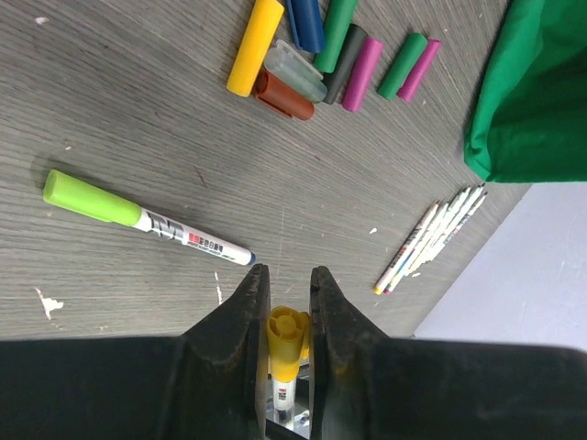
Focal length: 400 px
Which is the more faraway one, the point at (x=299, y=124) or the point at (x=256, y=315)? Reply in plain English.
The point at (x=299, y=124) is more distant.
Which is the more faraway one, the point at (x=447, y=298) or the point at (x=8, y=323)? Reply in plain English.
The point at (x=447, y=298) is more distant.
Which is the more faraway one, the point at (x=206, y=345) or the point at (x=503, y=134)? Reply in plain English.
The point at (x=503, y=134) is more distant.
What's the camera's distance to the point at (x=262, y=105)? No need to be exact. Reply in plain English.
I'd estimate 20 centimeters.
Could you tell me how far apart the point at (x=447, y=298) and the point at (x=262, y=105) really are? No need to be exact. Reply in plain English.
About 76 centimeters, straight-line.
